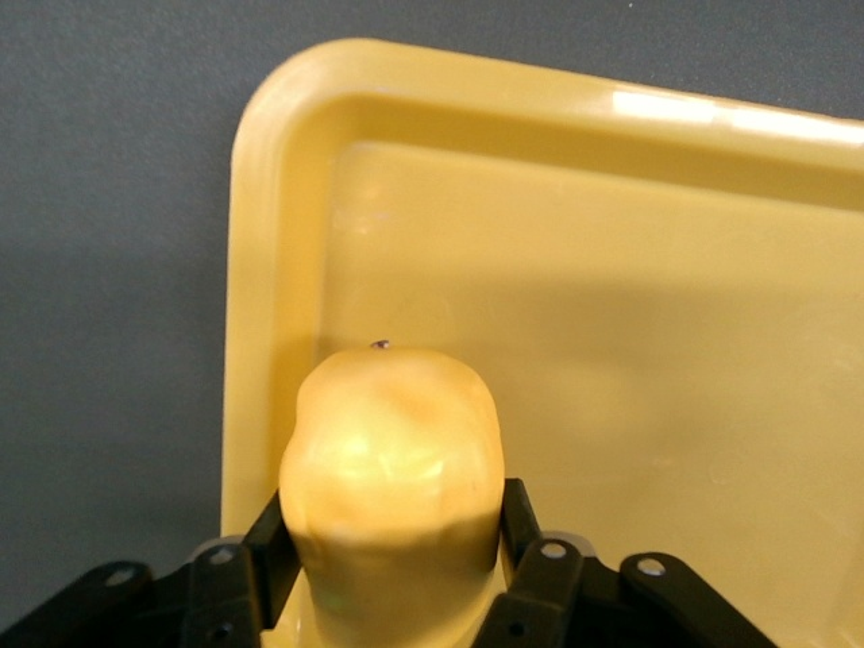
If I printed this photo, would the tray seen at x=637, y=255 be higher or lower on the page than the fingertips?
higher
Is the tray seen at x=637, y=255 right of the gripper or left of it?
right
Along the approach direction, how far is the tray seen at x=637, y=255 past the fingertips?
31 mm
